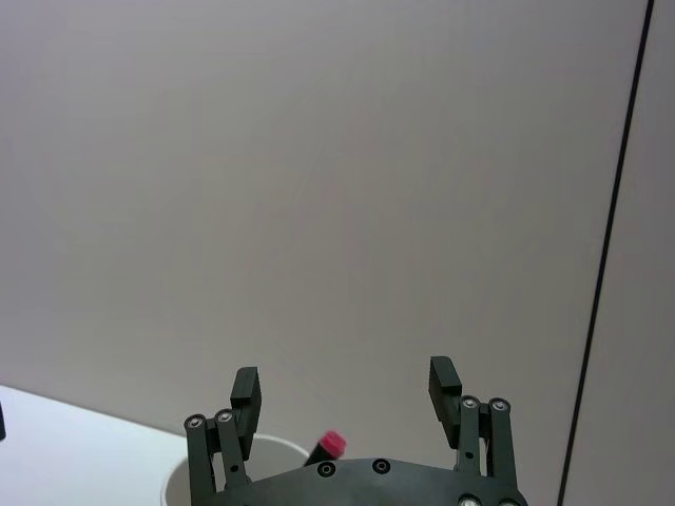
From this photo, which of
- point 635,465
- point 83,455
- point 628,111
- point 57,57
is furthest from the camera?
point 57,57

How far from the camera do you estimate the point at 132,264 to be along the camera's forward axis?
439 millimetres

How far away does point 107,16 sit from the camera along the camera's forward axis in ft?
1.324

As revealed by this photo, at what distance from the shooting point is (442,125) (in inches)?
12.89

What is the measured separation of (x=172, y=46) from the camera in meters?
0.387

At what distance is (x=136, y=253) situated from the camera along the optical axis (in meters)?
0.435

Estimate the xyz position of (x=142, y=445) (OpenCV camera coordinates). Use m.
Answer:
(-0.196, 0.196, 0.419)

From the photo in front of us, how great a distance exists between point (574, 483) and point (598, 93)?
30.9 centimetres

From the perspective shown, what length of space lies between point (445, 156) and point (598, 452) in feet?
0.880

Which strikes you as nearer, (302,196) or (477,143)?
(477,143)

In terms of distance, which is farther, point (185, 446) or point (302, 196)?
point (185, 446)

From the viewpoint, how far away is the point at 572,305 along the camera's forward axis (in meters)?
0.320

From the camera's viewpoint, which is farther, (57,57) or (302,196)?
(57,57)

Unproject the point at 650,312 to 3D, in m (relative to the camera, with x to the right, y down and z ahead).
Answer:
(0.233, 0.044, 0.304)

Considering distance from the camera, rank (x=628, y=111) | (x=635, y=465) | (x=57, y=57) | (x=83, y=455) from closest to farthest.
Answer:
(x=628, y=111)
(x=635, y=465)
(x=83, y=455)
(x=57, y=57)

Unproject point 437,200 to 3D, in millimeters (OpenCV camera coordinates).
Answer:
(83, -43, 338)

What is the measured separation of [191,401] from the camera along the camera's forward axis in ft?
1.449

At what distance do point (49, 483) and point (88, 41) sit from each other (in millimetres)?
420

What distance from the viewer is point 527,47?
0.989ft

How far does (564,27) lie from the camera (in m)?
0.293

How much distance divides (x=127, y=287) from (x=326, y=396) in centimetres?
24.3

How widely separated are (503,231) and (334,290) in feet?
0.495

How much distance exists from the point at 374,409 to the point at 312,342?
0.084 metres
